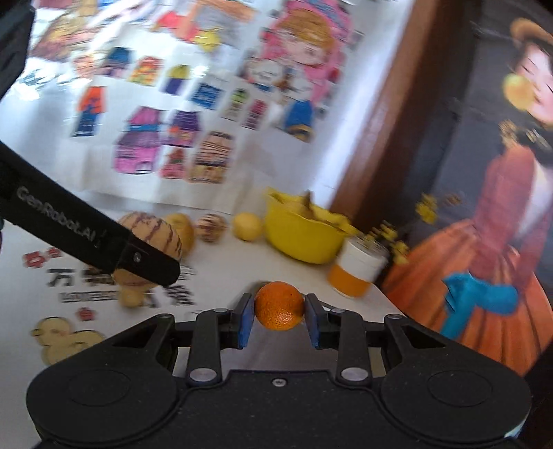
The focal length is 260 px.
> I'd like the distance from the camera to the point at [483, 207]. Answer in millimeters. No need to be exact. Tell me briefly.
It's about 550 mm away.
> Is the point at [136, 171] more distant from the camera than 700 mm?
No
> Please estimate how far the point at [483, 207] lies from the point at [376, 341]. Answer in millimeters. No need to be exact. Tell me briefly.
About 715 mm, straight-line.
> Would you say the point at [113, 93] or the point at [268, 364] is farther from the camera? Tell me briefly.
I think the point at [113, 93].
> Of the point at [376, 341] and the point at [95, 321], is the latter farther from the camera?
Yes
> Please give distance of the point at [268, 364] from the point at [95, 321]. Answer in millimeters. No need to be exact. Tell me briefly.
172 mm
